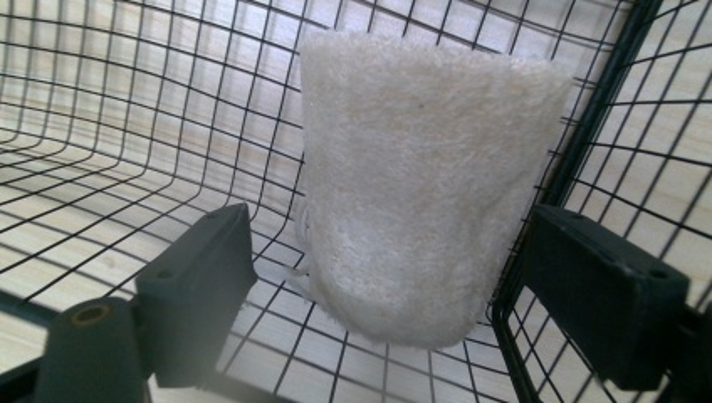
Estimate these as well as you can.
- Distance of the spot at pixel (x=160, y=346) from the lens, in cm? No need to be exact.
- 6cm
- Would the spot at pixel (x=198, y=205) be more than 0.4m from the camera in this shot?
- no
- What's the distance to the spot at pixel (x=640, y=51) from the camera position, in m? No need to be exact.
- 0.12m
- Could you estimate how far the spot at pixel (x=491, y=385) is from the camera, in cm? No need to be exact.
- 16cm
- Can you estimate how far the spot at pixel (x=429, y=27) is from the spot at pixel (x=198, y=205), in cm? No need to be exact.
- 12cm
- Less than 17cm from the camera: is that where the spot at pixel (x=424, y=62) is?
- yes
